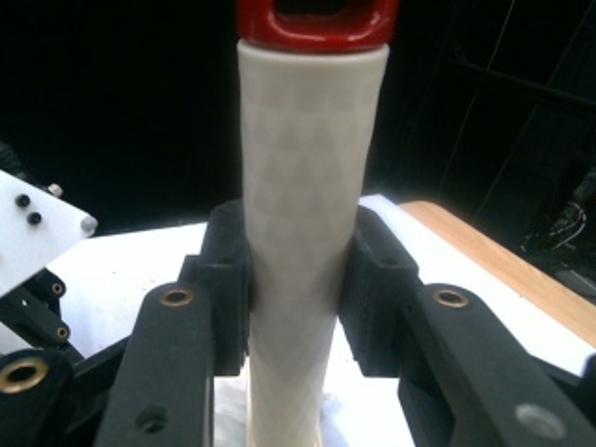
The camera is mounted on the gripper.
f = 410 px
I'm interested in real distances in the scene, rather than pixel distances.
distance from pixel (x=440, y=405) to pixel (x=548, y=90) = 1.21 m
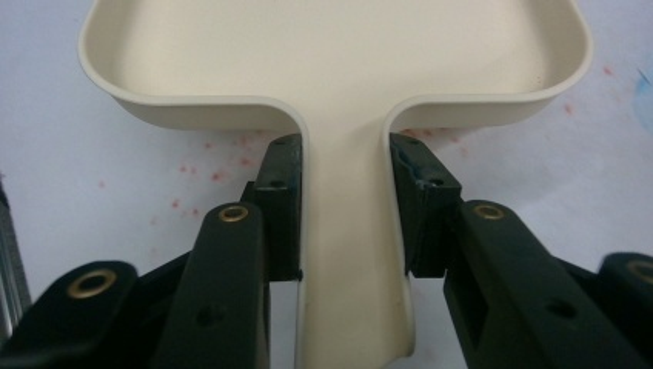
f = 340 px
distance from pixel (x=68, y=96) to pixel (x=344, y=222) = 0.17 m
